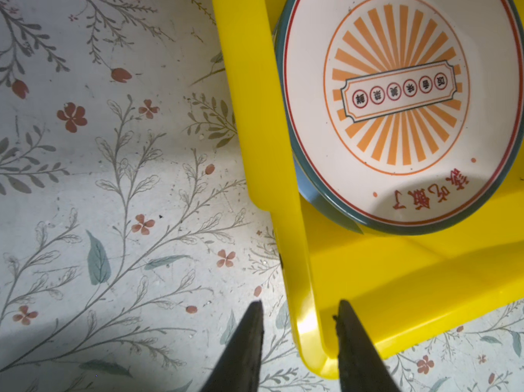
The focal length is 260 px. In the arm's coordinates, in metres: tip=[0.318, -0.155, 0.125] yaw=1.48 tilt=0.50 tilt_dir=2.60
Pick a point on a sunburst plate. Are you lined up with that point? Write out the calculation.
Sunburst plate: pixel (399, 90)
Going straight down, the gripper lands at: (286, 297)
Error right in the picture ≈ 0.101 m
Error up in the picture ≈ 0.105 m
Picture right, in the arm's axes = (cos(yaw), sin(yaw)) = (cos(1.48), sin(1.48)) = (0.091, 0.996)
Picture up, in the arm's axes = (-sin(yaw), cos(yaw)) = (-0.996, 0.091)
Move = error right * picture right + error up * picture up = 0.101 * (0.091, 0.996) + 0.105 * (-0.996, 0.091) = (-0.095, 0.110) m
Goal = tip + move = (0.318, -0.155) + (-0.095, 0.110) = (0.223, -0.045) m
Length of the move = sqrt((-0.095)^2 + 0.110^2) = 0.145 m
Lined up (within 0.02 m)? 0.145 >= 0.02, so no
